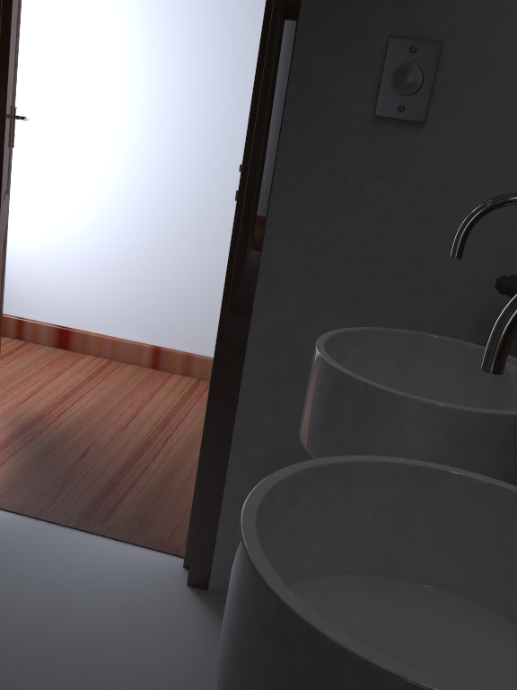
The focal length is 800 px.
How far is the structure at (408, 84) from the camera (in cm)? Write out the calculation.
Opposite edges: (417, 38), (401, 119)
Real span ≈ 17.2 cm
Span in pixels = √((417 - 401)² + (119 - 38)²) = 83 px
Depth = focal length · real span / span in pixels = 800 · 17.2 / 83 = 165.8 cm
